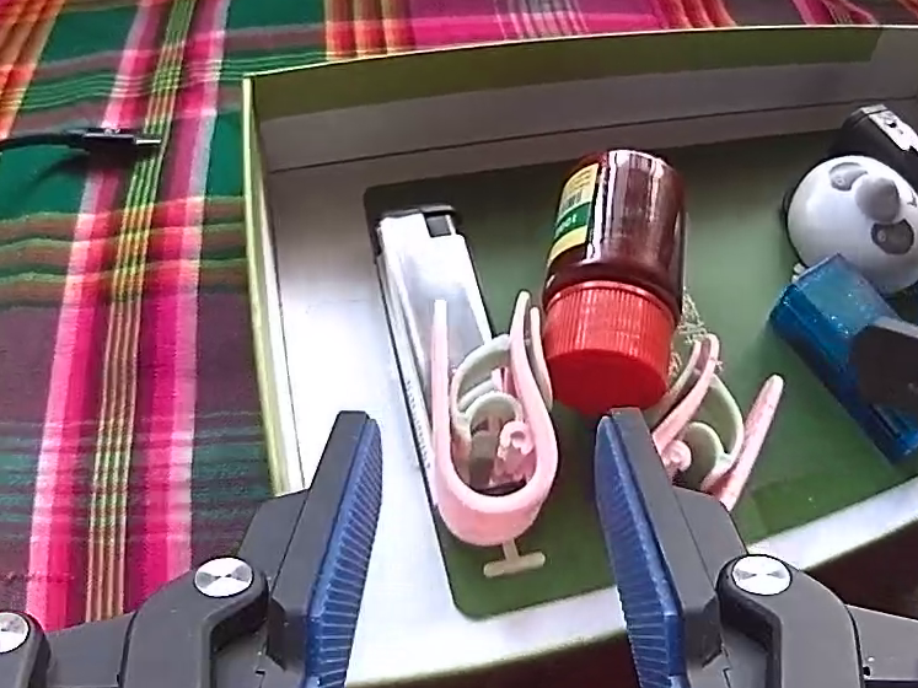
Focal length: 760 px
more distant of the box at (344, 141) / the plaid cloth: the box
estimated width of the jar: 29mm
depth of the jar: 150mm
dist the box at (344, 141) to the jar at (610, 302): 92mm
